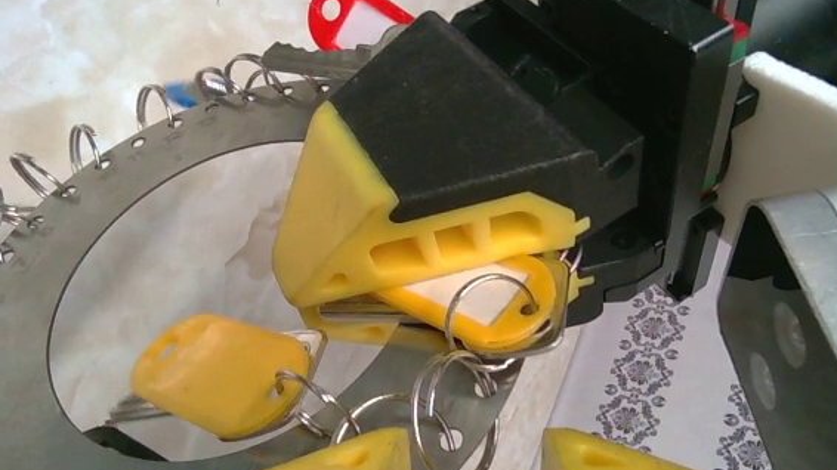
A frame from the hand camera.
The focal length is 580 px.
If the red tag @ x=349, y=14 is nudged a bit to the right in the camera view, does the horizontal gap between it and the yellow tag @ x=494, y=317 shrink?
[A] no [B] yes
=> [B]
Which side of the yellow tag @ x=494, y=317 is the midpoint between the red tag @ x=349, y=14 and the yellow tag @ x=494, y=317, left or right?
[A] left [B] right
=> [A]
